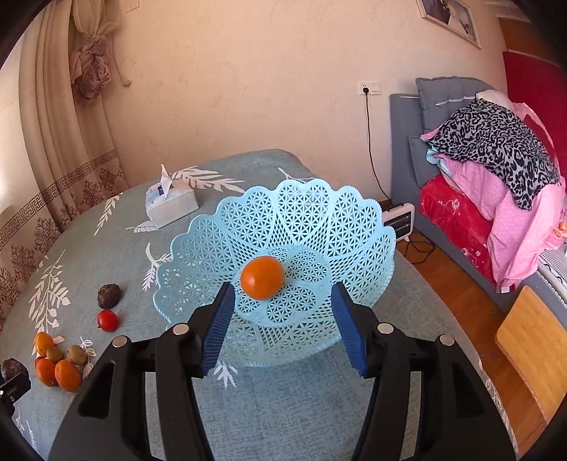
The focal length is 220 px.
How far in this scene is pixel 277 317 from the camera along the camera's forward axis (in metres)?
0.186

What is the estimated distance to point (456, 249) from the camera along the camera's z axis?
3.130ft

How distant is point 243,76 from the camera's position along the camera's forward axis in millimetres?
927

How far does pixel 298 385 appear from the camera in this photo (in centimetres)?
13.2

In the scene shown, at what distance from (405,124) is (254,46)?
1.032 metres

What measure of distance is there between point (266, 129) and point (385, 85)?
86.2 cm

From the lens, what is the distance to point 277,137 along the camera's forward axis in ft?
3.763

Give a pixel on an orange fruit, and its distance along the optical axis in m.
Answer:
[262,277], 0.187 m

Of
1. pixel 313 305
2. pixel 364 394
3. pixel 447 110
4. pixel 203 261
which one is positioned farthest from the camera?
pixel 447 110

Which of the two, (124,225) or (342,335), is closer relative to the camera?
(342,335)

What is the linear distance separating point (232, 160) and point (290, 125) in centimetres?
74.5

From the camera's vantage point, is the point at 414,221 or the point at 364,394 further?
the point at 414,221

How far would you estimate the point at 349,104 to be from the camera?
111.5 centimetres

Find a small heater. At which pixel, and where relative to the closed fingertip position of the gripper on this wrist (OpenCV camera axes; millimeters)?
(398, 218), offset (688, -117, 1021)

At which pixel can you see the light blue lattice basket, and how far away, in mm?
(354,220), 210 mm

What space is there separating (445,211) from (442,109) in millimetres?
681

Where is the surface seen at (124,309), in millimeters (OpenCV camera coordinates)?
(-200, 98, 214)

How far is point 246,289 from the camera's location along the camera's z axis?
188mm

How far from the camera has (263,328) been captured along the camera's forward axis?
0.583ft

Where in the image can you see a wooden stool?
(532, 340)

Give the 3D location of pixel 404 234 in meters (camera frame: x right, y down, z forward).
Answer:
(0.789, 0.016, 1.239)
